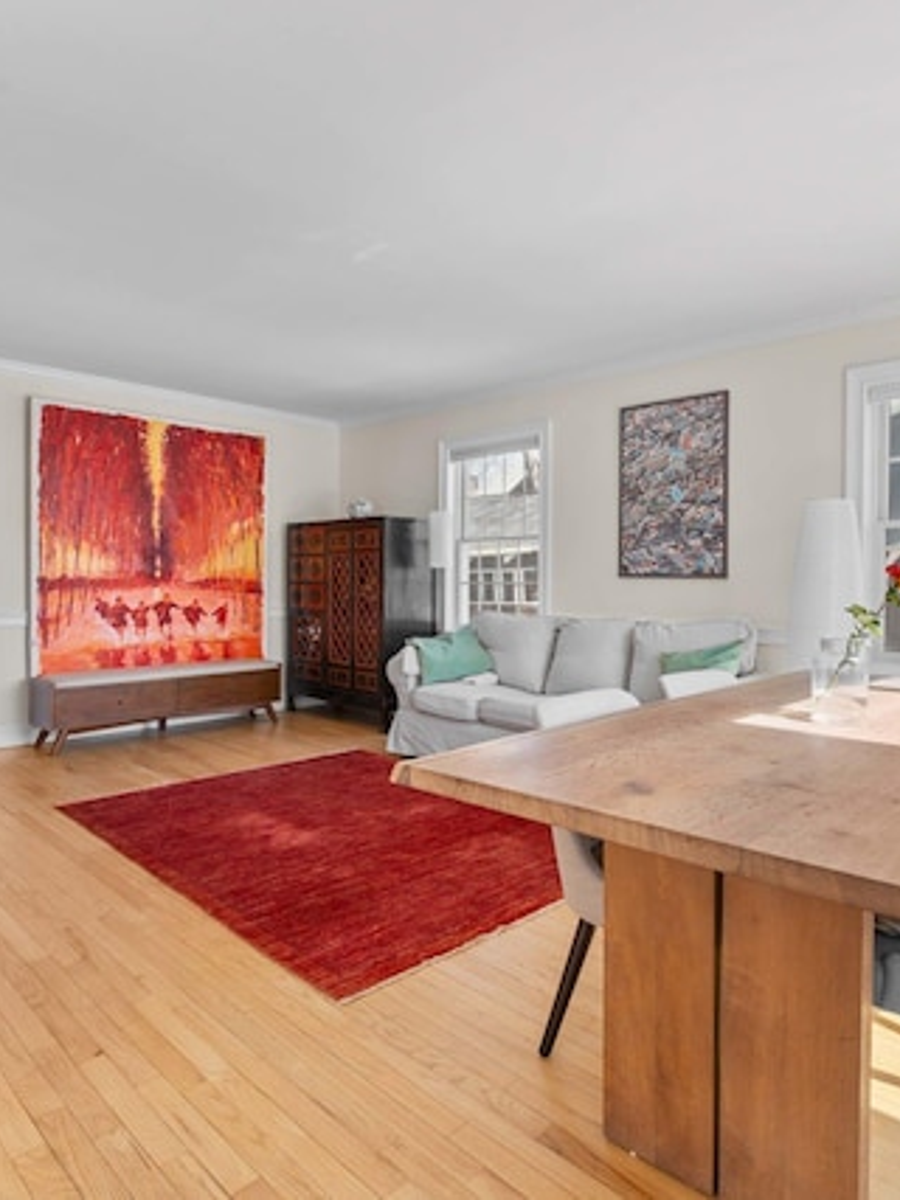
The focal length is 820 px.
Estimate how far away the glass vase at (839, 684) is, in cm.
214.5
